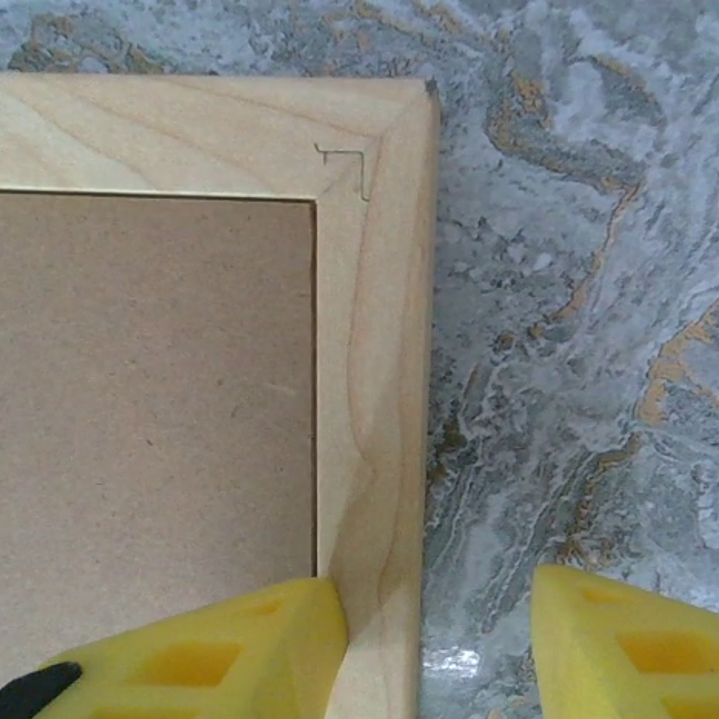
**Give me the side offset to the rail located at (374, 308), measured from the fingertips.**
Something like 0.008 meters to the left.

**Along the approach direction, how far is the rail located at (374, 308) past the fingertips?**
Roughly 0.014 meters.

